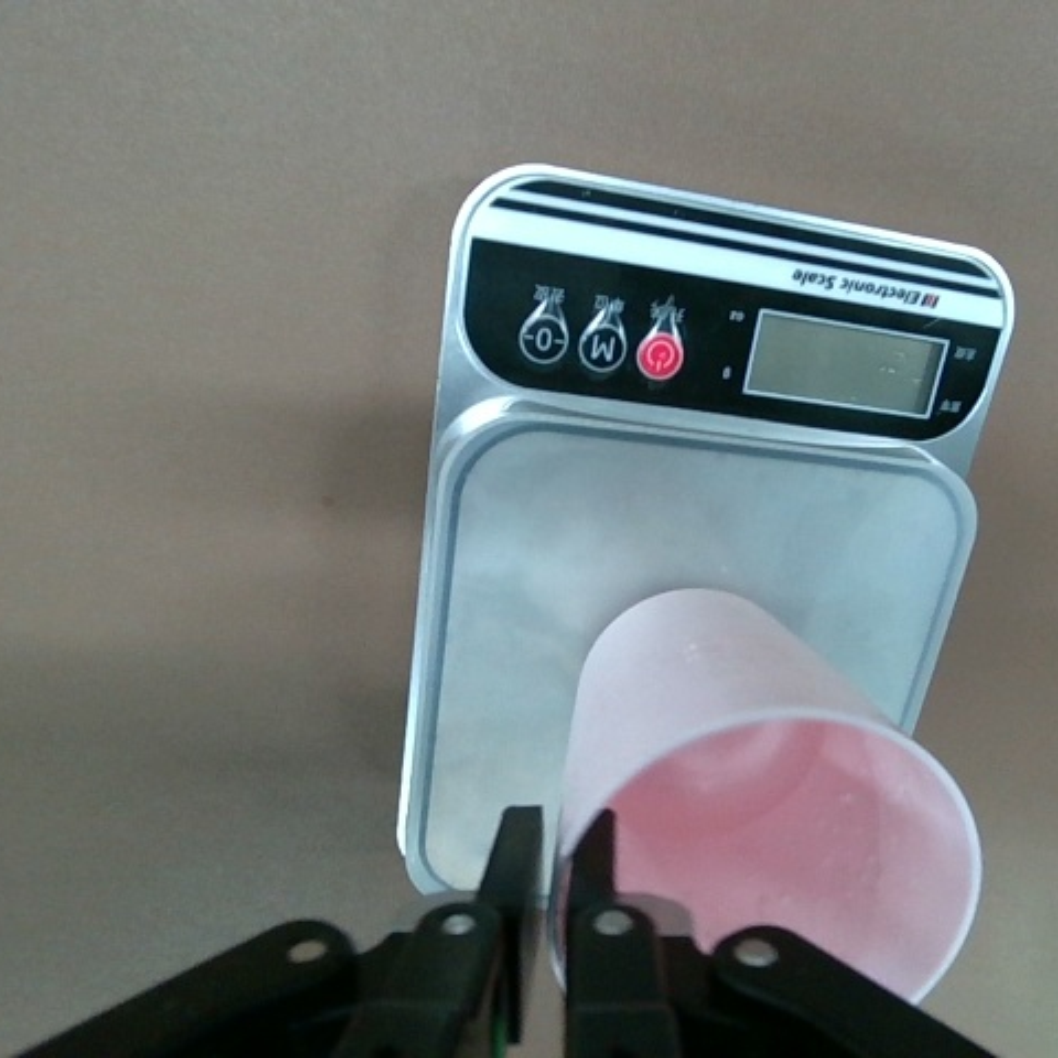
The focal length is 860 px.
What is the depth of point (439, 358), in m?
0.220
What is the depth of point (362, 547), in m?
0.234
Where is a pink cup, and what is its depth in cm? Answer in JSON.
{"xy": [772, 803], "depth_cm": 21.2}
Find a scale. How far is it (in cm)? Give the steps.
Position in the image: (699, 391)
Edges: (427, 522), (959, 581)
Size in pixels = √((959 − 427)² + (581 − 522)²) = 535 px
Real size ≈ 14.4 cm
Distance from the camera = focal length × real size / size in pixels = 860 × 14.4 / 535 = 23.1 cm
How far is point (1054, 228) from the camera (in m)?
0.235
